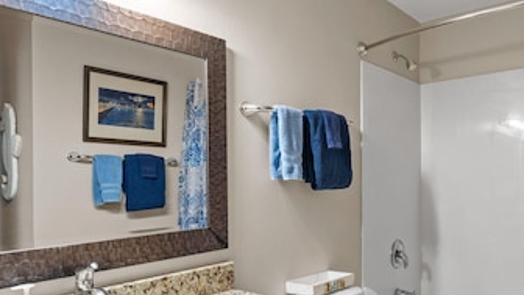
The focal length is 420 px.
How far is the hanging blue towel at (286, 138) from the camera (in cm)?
176.5
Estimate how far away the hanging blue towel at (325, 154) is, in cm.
187.5
